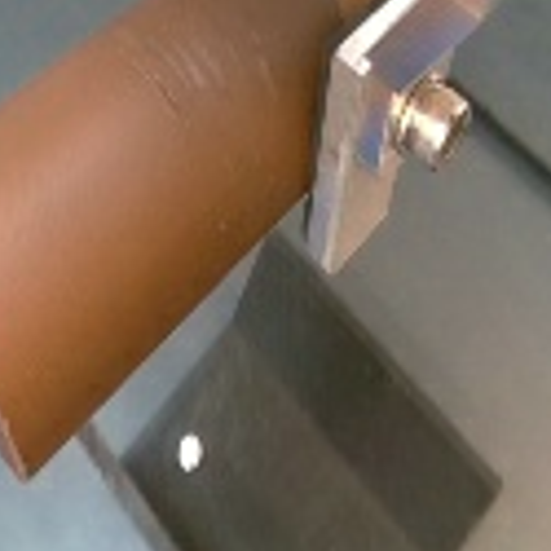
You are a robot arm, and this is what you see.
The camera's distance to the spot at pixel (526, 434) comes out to 30.6 centimeters.
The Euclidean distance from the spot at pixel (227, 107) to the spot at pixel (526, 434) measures 23.2 centimeters.
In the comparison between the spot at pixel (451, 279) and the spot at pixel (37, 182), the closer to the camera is the spot at pixel (37, 182).
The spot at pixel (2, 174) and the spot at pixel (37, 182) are 0.6 centimeters apart.
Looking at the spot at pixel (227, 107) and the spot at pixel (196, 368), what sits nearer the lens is the spot at pixel (227, 107).
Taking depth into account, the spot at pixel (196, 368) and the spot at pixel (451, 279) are 12.3 centimeters apart.
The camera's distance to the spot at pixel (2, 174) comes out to 10.2 centimeters.
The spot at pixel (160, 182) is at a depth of 11.1 centimeters.
